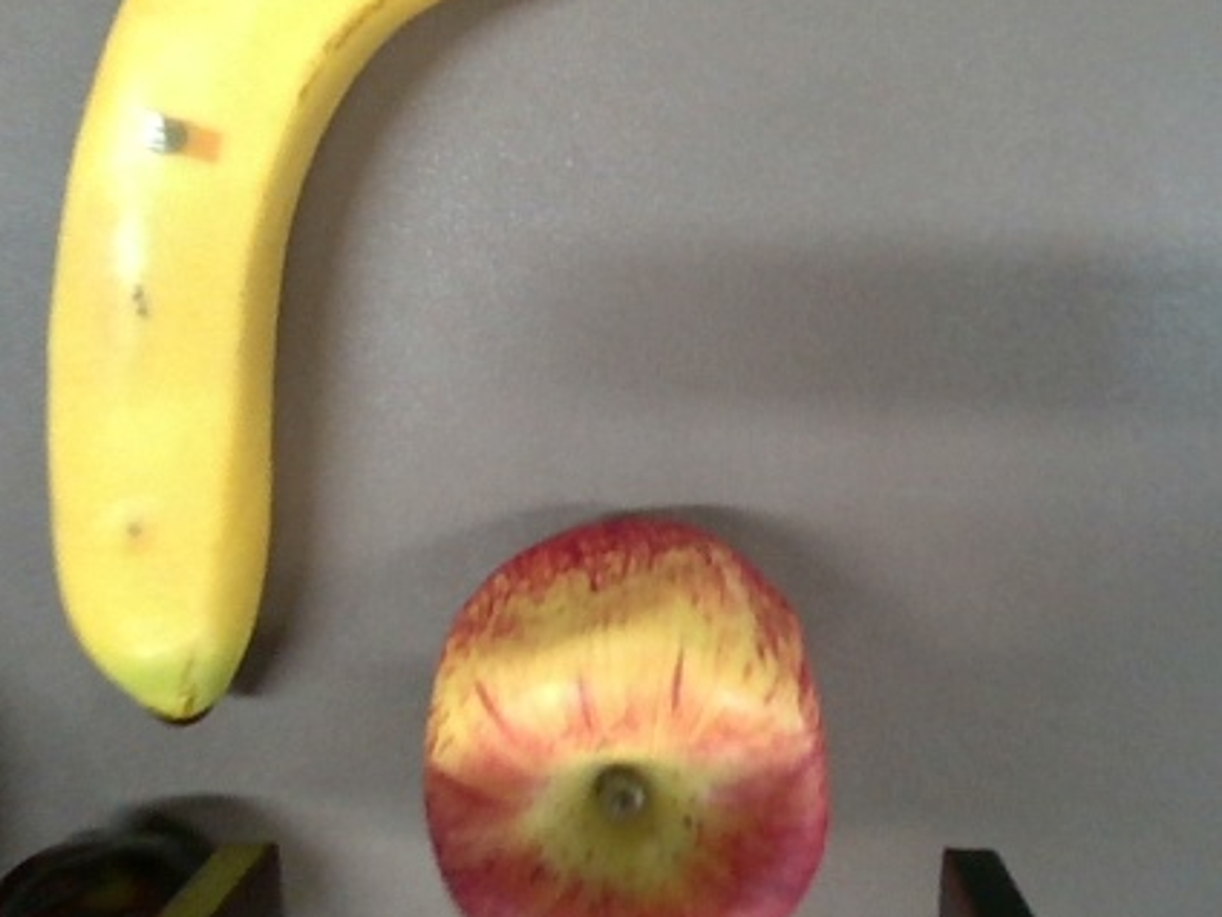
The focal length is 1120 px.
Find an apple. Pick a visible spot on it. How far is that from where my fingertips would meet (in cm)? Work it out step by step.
Where the fingertips would meet: pixel (610, 910), depth ≈ 16.4 cm
Apple: pixel (623, 771), depth ≈ 17.1 cm
Forward = object depth - fingertip depth = 17.1 - 16.4 = 0.7 cm
Right of the fingertips ≈ 0.2 cm
Down from the fingertips ≈ -1.9 cm
Distance = √(forward² + right² + down²) = √(0.7² + 0.2² + (-1.9)²) = 2.0 cm
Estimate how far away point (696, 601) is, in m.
0.174
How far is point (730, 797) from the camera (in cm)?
16.7
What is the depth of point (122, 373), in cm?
18.2
